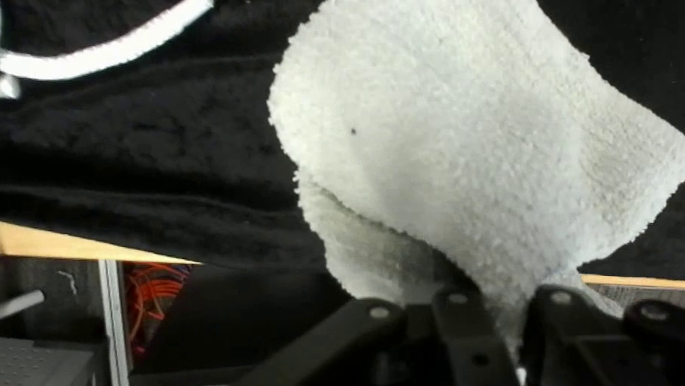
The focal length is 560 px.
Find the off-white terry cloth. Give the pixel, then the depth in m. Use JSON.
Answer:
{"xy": [435, 89], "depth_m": 0.141}

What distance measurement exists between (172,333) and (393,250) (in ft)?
3.08

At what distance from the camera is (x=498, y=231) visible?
134 millimetres

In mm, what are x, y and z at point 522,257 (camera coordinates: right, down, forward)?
(44, 16, 133)

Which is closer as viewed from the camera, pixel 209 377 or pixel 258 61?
pixel 258 61

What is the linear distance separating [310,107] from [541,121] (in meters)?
0.06

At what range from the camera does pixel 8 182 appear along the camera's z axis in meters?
0.35

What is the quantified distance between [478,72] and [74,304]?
1.36m

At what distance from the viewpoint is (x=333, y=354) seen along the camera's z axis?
0.11 metres

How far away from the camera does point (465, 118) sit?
0.14 m

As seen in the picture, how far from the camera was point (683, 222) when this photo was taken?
378 millimetres

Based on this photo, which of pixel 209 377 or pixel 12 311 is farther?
pixel 12 311

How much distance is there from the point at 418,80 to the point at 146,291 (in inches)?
50.49

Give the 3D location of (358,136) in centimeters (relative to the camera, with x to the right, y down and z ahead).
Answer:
(0.4, -1.5, 14.5)

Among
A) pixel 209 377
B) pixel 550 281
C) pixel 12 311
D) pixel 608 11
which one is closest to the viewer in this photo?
pixel 550 281

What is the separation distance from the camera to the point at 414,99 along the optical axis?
14.1 cm

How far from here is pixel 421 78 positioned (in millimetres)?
141

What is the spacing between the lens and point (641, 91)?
0.35 meters
